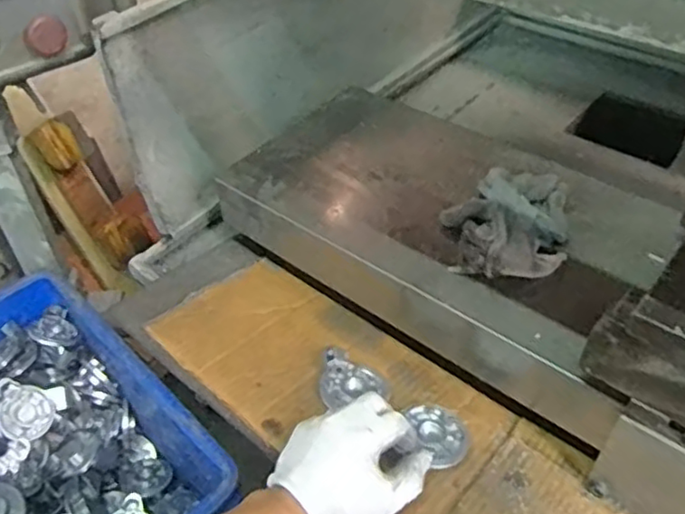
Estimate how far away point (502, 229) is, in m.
0.602
